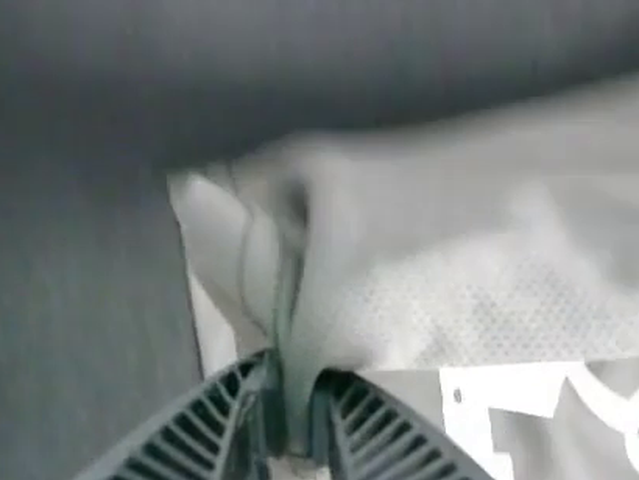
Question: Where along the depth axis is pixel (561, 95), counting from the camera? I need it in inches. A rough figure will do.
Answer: 7 in

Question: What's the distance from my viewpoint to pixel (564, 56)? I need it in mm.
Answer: 181 mm

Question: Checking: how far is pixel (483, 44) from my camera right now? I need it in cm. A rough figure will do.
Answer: 19 cm

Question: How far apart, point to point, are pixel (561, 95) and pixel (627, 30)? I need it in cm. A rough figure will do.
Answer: 2 cm

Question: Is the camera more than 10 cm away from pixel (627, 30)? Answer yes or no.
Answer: yes

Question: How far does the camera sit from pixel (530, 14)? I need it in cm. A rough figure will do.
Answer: 18 cm

